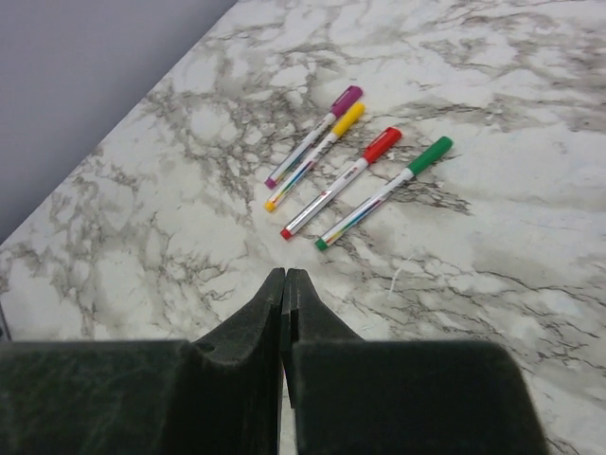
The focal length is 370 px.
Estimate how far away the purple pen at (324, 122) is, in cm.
38.7
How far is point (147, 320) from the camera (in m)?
0.355
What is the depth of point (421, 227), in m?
0.287
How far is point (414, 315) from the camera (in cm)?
25.7
